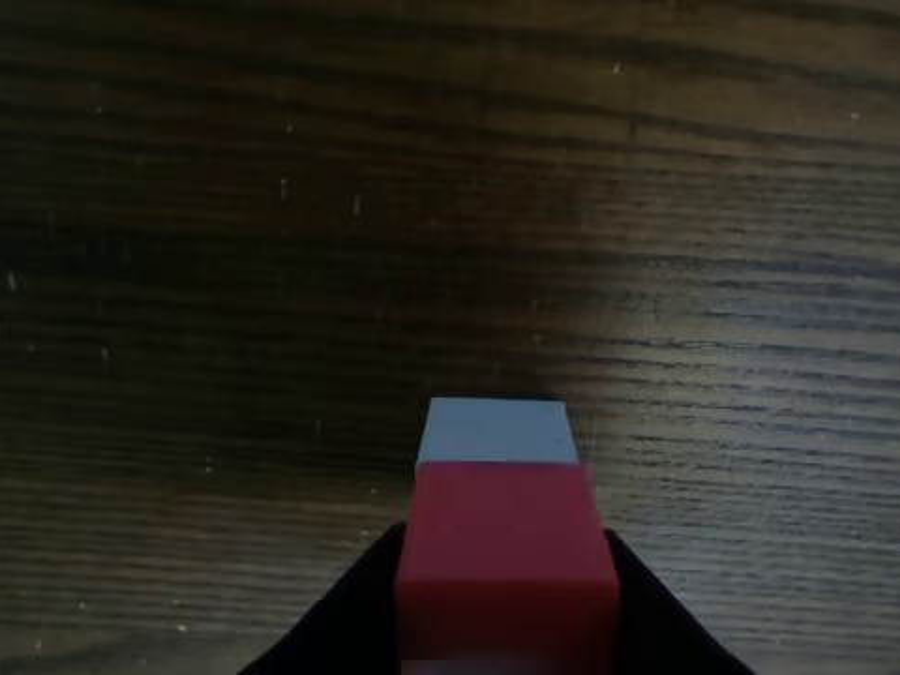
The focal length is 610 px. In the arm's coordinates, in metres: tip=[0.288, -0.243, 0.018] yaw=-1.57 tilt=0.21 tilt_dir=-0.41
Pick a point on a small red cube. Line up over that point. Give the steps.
Small red cube: pixel (509, 554)
Spot straight below the gripper: (491, 478)
Offset right in the picture ≈ 0.002 m
Offset up in the picture ≈ 0.015 m (measured in the arm's xy plane; from this camera angle, the point appears below the landing spot)
Picture right, in the arm's axes = (cos(yaw), sin(yaw)) = (cos(-1.57), sin(-1.57)) = (0.001, -1.000)
Picture up, in the arm's axes = (-sin(yaw), cos(yaw)) = (1.000, 0.001)
Move = offset right · picture right + offset up · picture up = 0.002 · (0.001, -1.000) + 0.015 · (1.000, 0.001) = (0.015, -0.002) m
New position = tip + move = (0.288, -0.243) + (0.015, -0.002) = (0.303, -0.245) m
Length of the move = √(0.015² + (-0.002)²) = 0.015 m
Lined up before moving (within 0.02 m)? 0.015 < 0.02, so yes
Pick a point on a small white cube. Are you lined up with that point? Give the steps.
Small white cube: pixel (499, 430)
Spot straight below the gripper: (491, 478)
Offset right in the picture ≈ 0.002 m
Offset up in the picture ≈ 0.017 m
Picture right, in the arm's axes = (cos(yaw), sin(yaw)) = (cos(-1.57), sin(-1.57)) = (0.001, -1.000)
Picture up, in the arm's axes = (-sin(yaw), cos(yaw)) = (1.000, 0.001)
Move = offset right · picture right + offset up · picture up = 0.002 · (0.001, -1.000) + 0.017 · (1.000, 0.001) = (0.017, -0.002) m
New position = tip + move = (0.288, -0.243) + (0.017, -0.002) = (0.305, -0.245) m
Length of the move = √(0.017² + (-0.002)²) = 0.017 m
Lined up (within 0.02 m)? 0.017 < 0.02, so yes
